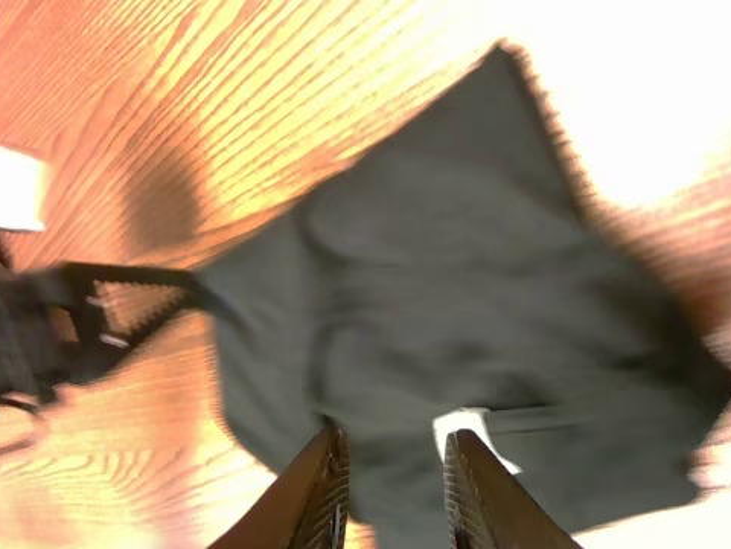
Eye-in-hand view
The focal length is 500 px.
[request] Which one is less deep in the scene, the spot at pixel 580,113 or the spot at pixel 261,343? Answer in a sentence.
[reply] Between the spot at pixel 580,113 and the spot at pixel 261,343, the one closer to the camera is the spot at pixel 580,113.
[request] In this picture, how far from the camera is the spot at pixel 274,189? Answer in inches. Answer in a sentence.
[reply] The camera sees the spot at pixel 274,189 at a depth of 12.1 inches.
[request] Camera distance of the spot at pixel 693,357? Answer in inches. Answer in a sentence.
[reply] The spot at pixel 693,357 has a depth from the camera of 8.1 inches.
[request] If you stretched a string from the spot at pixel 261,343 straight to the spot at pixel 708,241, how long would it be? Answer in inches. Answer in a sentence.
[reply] The distance separating the spot at pixel 261,343 and the spot at pixel 708,241 is roughly 10.6 inches.
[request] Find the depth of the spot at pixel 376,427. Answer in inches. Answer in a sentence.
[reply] The camera is separated from the spot at pixel 376,427 by 12.3 inches.
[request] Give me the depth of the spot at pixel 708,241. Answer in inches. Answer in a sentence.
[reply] The spot at pixel 708,241 has a depth from the camera of 7.6 inches.
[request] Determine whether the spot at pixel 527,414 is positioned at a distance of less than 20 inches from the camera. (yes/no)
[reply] Yes.
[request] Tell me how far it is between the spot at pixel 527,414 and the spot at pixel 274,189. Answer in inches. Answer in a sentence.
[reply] The vector from the spot at pixel 527,414 to the spot at pixel 274,189 has a length of 7.7 inches.
